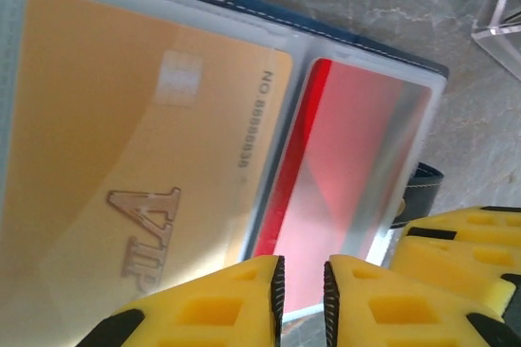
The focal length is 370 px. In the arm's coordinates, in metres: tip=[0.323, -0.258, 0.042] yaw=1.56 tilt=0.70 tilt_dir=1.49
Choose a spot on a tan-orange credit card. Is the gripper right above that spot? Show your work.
Tan-orange credit card: at (124, 123)
Where the gripper would land: (266, 236)
Offset right in the picture ≈ -0.027 m
Offset up in the picture ≈ 0.045 m
Picture right, in the arm's axes = (cos(yaw), sin(yaw)) = (cos(1.56), sin(1.56)) = (0.011, 1.000)
Picture up, in the arm's axes = (-sin(yaw), cos(yaw)) = (-1.000, 0.011)
Move = offset right × picture right + offset up × picture up = -0.027 × (0.011, 1.000) + 0.045 × (-1.000, 0.011) = (-0.045, -0.027) m
New position = tip + move = (0.323, -0.258) + (-0.045, -0.027) = (0.278, -0.285) m
Length of the move = √((-0.045)² + (-0.027)²) = 0.052 m
Lined up (within 0.02 m)? 0.052 ≥ 0.02, so no
